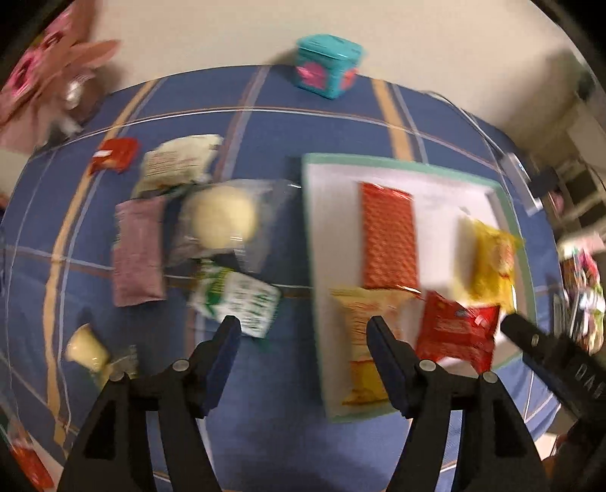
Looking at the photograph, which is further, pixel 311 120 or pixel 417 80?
pixel 417 80

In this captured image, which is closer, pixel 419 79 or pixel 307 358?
pixel 307 358

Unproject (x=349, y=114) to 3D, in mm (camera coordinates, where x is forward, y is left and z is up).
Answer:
(270, -65, 199)

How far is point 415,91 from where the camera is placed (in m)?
0.327

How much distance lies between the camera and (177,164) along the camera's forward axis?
0.570 feet

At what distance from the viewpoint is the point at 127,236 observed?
6.26 inches

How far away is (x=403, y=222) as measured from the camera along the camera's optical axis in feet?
0.702

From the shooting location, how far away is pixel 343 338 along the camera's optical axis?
180mm

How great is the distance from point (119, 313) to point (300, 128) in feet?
0.940

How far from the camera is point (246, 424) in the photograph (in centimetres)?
15.6

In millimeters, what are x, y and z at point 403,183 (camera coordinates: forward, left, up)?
(238, -116, 87)

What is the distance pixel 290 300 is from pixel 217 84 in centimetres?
35.2

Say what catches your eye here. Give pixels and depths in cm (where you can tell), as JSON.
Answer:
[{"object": "yellow snack bag", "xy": [490, 265], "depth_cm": 18.1}, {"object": "red snack bag", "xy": [454, 329], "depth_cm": 15.8}, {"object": "pink pack", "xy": [138, 250], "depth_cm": 16.1}, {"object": "red patterned wafer pack", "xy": [388, 234], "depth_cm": 20.7}, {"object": "clear-wrapped bun", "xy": [223, 219]}, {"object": "green-and-white pack", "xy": [239, 302], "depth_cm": 16.5}]

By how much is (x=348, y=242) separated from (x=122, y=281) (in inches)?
8.09

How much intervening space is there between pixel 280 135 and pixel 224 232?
0.149 meters

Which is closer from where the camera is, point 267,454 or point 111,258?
point 267,454

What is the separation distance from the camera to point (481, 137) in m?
0.312

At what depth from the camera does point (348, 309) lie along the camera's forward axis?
6.54 inches
